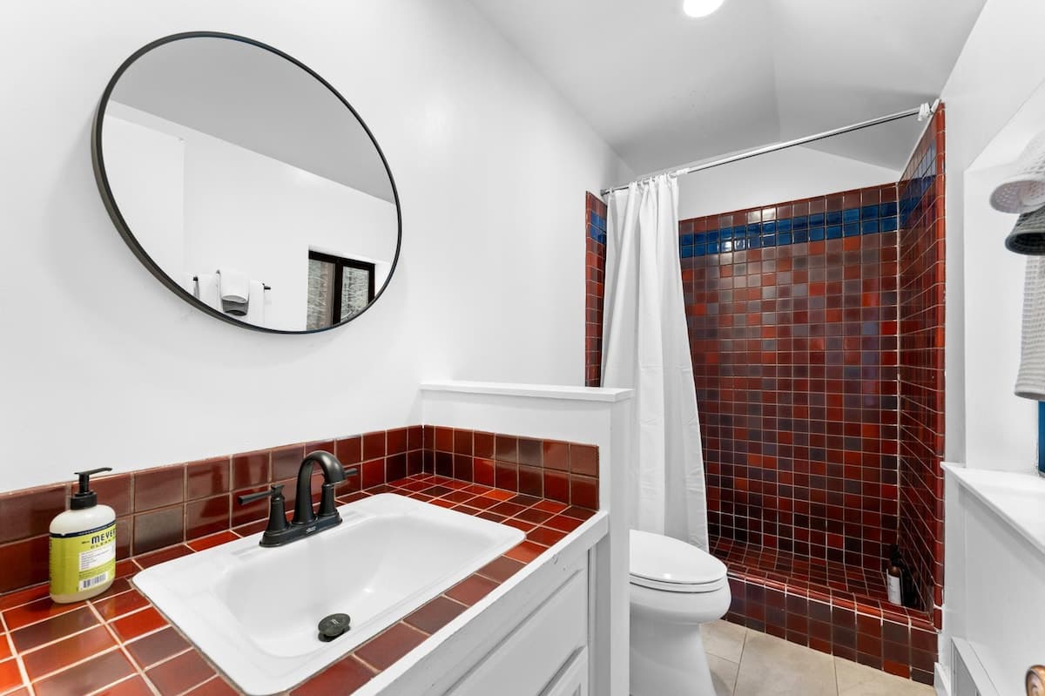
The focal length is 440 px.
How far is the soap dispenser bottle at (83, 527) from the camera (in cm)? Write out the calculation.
Edge pixels: (83, 470), (82, 600)
True size ≈ 19.5 cm
Apparent size = √((83 - 82)² + (600 - 470)²) = 130 px
Distance = focal length × true size / apparent size = 440 × 19.5 / 130 = 66.0 cm
